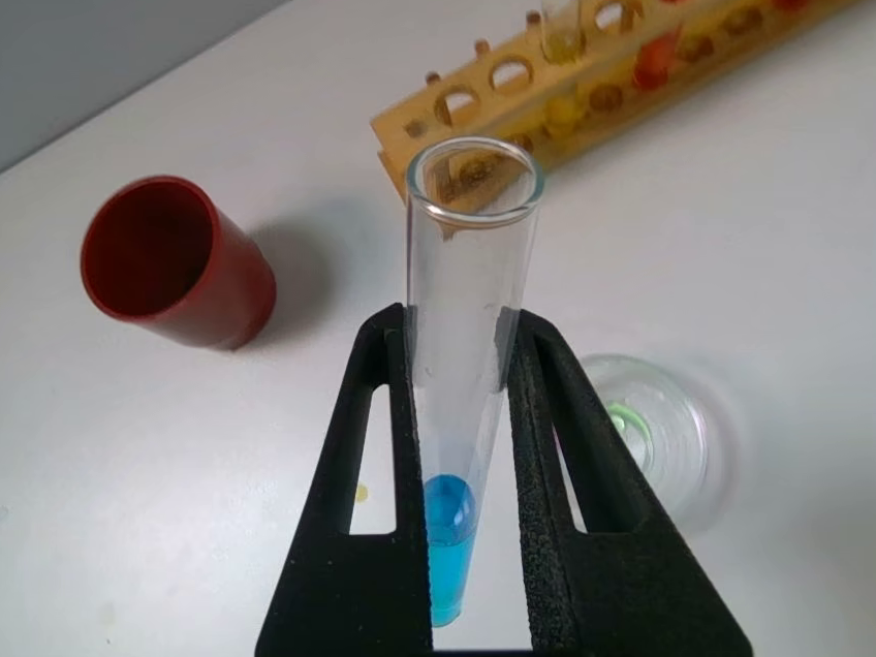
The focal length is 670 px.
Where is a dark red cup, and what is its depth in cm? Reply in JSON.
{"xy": [174, 267], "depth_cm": 41.6}
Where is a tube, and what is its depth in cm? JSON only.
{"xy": [490, 256], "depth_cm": 10.0}
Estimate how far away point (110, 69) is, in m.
0.462
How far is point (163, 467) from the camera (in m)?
0.416
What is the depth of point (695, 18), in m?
0.318
